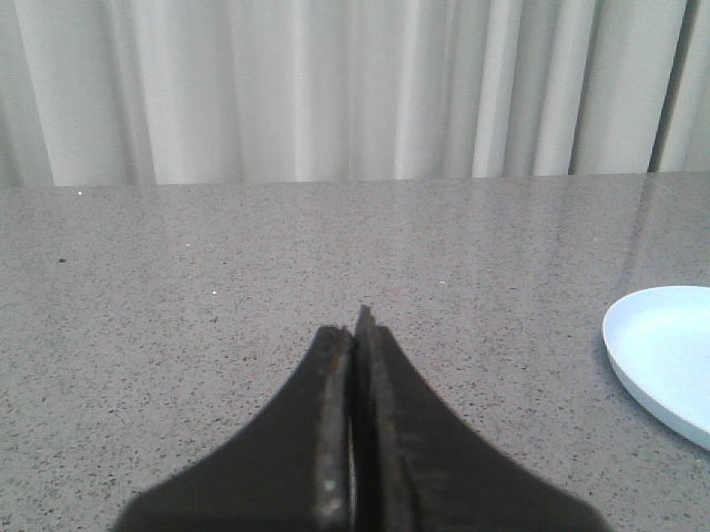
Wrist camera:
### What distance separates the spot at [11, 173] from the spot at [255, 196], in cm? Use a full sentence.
From the spot at [11, 173] to the spot at [255, 196] it is 33.1 centimeters.

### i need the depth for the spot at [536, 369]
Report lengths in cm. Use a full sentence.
The spot at [536, 369] lies at roughly 37.4 centimeters from the camera.

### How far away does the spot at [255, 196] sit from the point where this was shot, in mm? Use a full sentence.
The spot at [255, 196] sits 667 millimeters from the camera.

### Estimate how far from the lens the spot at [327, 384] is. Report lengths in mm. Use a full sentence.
The camera is separated from the spot at [327, 384] by 91 millimeters.

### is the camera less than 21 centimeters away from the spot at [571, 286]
No

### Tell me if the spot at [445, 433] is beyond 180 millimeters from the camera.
No

